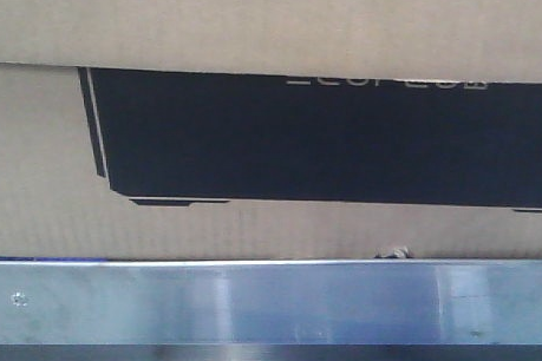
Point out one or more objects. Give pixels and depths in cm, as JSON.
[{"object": "brown cardboard box black print", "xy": [216, 76], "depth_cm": 24.0}]
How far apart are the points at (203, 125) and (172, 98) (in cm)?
1.8
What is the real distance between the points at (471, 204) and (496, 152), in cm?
3.2
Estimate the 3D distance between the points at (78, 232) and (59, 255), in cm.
2.0
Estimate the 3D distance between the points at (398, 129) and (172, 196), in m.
0.11
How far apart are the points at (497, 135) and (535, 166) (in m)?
0.03
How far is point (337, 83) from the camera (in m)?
0.24
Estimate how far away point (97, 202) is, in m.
0.27
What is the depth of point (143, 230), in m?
0.28
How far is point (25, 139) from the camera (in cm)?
25.5
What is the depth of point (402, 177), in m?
0.27
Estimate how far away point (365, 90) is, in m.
0.24
